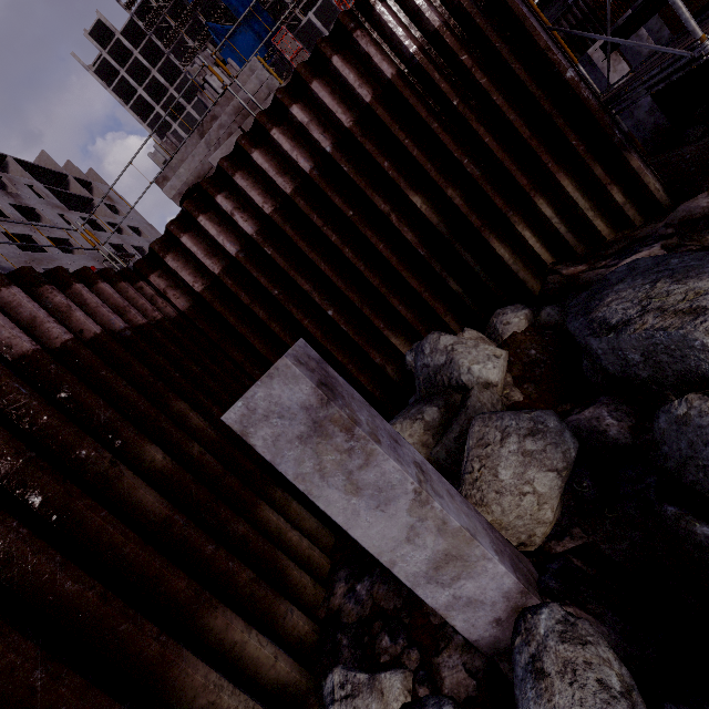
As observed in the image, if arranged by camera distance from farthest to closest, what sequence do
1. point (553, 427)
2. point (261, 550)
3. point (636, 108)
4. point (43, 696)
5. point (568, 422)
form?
point (636, 108), point (261, 550), point (568, 422), point (553, 427), point (43, 696)

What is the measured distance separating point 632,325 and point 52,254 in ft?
136

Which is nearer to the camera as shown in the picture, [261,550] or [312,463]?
[312,463]

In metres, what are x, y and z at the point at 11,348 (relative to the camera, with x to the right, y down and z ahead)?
(-3.63, -0.06, 3.75)

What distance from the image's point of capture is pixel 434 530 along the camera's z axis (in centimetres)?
244

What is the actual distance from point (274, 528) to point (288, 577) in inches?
25.0

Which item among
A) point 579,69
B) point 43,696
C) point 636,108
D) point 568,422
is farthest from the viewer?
point 636,108

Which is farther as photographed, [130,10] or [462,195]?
[130,10]

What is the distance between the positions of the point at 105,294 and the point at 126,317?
480 mm

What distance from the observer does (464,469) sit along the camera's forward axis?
3377 mm

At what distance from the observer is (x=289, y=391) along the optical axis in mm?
2246

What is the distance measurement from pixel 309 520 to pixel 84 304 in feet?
15.0

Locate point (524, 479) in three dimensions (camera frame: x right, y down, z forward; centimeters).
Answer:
(147, 108, 307)

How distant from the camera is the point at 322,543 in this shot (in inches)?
210

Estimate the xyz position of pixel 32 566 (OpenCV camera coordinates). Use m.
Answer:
(-2.35, 1.55, 2.59)

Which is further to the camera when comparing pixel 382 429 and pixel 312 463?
pixel 382 429

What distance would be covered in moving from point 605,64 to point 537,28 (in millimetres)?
6996

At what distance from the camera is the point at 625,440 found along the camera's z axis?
3.59 meters

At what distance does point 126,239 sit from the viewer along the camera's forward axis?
44469 millimetres

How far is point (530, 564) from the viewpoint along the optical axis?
311cm

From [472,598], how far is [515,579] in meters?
0.34

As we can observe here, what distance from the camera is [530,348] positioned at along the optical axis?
197 inches

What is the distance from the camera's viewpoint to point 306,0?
194 feet
